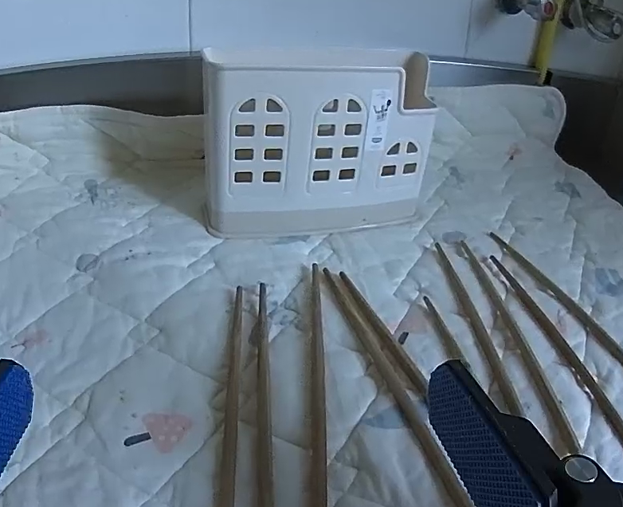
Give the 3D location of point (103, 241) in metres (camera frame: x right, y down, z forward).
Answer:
(-0.168, -0.008, 0.372)

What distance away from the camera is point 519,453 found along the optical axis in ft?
0.26

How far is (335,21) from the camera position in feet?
1.61

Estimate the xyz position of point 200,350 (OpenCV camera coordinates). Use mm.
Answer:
(-68, 61, 295)

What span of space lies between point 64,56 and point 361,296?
14.68 inches

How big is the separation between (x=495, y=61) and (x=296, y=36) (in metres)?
0.27

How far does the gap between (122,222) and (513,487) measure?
1.258 ft

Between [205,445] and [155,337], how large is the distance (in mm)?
87

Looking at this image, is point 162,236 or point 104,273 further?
point 162,236

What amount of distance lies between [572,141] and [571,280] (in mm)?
361

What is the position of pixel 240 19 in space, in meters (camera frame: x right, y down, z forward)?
(-0.067, -0.240, 0.461)

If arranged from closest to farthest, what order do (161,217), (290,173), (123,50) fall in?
(290,173) < (161,217) < (123,50)

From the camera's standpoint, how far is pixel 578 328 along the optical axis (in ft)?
1.13

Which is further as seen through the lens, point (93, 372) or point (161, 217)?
point (161, 217)

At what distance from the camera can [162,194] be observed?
439mm

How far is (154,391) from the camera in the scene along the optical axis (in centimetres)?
26.4

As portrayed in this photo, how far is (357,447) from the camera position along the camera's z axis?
251mm

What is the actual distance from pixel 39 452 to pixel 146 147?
0.33 m

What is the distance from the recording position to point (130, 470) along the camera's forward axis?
220 mm

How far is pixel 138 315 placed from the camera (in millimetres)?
312

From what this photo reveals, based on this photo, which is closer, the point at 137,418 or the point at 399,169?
the point at 137,418

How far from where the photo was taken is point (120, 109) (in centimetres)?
43.6

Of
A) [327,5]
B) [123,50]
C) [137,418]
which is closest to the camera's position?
[137,418]
